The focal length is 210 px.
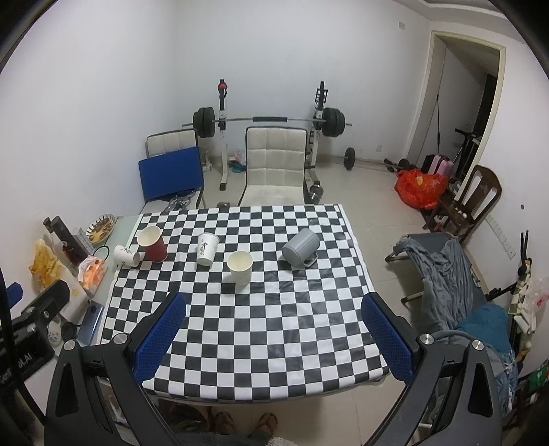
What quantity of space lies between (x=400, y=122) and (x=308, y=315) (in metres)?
2.909

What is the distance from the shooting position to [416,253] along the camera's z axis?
49.79 inches

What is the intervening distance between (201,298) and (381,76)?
110.88 inches

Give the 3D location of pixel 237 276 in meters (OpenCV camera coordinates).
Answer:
(-0.097, 0.118, 0.574)

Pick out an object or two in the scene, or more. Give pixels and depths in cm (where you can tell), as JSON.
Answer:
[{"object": "red paper cup", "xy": [153, 243], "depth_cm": 58.7}, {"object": "sandalled feet", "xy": [225, 423]}, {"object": "checked-cloth counter", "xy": [261, 329], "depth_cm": 52.9}]

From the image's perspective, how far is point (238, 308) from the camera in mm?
569

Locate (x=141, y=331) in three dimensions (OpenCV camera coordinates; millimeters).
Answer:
(-57, 43, 72)

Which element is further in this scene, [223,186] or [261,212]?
[223,186]

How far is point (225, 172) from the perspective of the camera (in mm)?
2282

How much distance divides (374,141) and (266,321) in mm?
2798

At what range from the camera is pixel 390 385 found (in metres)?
0.907

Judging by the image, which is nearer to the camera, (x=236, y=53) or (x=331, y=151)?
(x=236, y=53)

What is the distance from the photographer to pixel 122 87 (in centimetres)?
80.2

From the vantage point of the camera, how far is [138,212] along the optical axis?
4.120 ft

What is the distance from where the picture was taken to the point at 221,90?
1.659 m

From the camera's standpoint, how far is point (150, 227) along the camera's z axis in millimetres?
622

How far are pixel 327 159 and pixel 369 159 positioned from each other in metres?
0.653

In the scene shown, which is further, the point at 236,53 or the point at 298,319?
the point at 236,53
